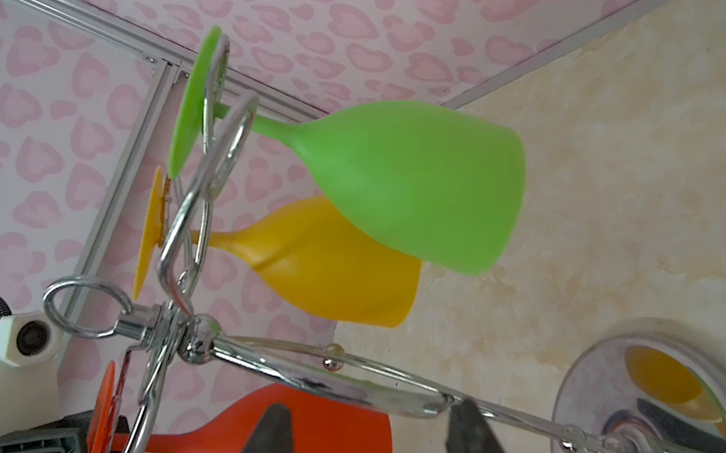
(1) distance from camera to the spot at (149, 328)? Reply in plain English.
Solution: About 21.1 centimeters from the camera.
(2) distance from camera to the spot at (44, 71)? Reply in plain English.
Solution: About 74.4 centimeters from the camera.
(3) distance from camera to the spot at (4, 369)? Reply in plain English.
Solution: About 33.1 centimeters from the camera.
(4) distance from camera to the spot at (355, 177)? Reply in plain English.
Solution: About 24.6 centimeters from the camera.
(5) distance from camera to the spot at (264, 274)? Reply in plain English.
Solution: About 31.2 centimeters from the camera.
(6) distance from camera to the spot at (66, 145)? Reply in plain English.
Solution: About 75.6 centimeters from the camera.
